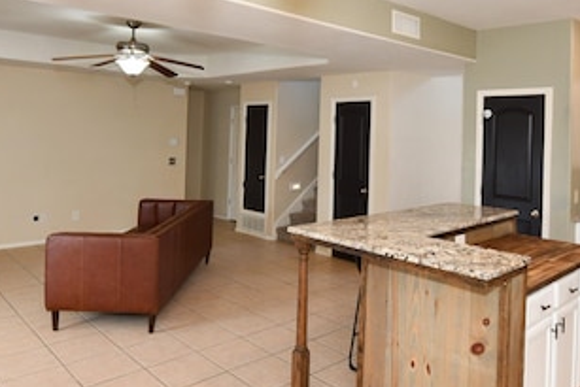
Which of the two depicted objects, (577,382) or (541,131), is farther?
(541,131)

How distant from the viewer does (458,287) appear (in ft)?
7.09

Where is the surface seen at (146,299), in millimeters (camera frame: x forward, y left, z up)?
(3803, 1038, -743)

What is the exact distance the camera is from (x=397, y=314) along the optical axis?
2.42 meters

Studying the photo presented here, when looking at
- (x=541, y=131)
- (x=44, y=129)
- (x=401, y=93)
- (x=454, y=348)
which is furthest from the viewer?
(x=44, y=129)

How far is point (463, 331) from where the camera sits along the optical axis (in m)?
2.16

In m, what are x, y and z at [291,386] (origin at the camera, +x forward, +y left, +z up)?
(2.82, -0.02, -1.01)

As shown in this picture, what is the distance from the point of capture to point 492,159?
459 centimetres

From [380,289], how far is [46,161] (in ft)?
17.8

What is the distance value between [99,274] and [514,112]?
147 inches

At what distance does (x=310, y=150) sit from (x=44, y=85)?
3.65m

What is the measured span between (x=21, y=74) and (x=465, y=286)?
19.6 ft

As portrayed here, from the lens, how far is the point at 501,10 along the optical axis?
375cm

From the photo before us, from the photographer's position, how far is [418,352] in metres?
2.35

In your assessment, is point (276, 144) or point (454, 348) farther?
point (276, 144)

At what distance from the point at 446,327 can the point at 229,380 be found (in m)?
1.47

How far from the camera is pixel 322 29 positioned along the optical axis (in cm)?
332

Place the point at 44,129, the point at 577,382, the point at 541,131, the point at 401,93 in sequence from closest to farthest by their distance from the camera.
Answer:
1. the point at 577,382
2. the point at 541,131
3. the point at 401,93
4. the point at 44,129

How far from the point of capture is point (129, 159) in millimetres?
7157

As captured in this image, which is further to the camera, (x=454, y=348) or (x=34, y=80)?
(x=34, y=80)

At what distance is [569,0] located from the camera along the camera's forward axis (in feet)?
11.1

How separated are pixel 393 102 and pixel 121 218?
166 inches

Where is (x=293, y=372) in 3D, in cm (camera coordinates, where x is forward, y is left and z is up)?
(276, -3, -92)
